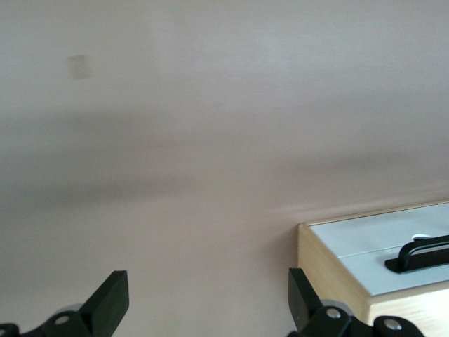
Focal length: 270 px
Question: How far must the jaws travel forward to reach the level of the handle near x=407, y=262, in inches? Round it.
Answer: 9 inches

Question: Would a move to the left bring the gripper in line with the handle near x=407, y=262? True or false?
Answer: false

